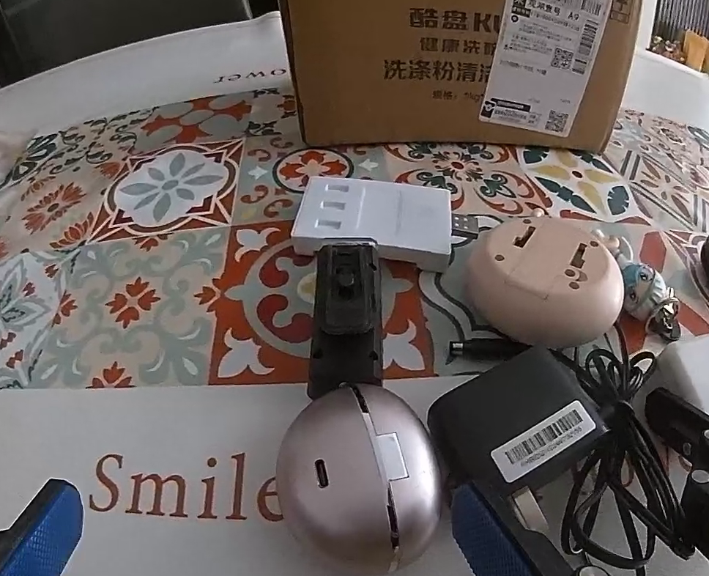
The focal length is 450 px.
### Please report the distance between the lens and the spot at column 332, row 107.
0.271 meters

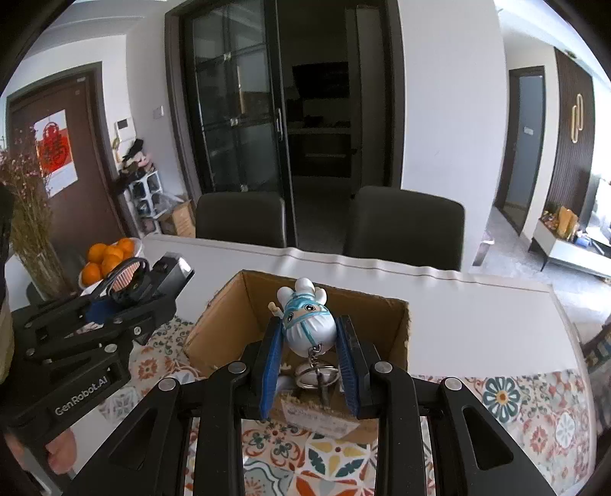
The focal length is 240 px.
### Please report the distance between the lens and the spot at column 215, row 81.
1.183 meters

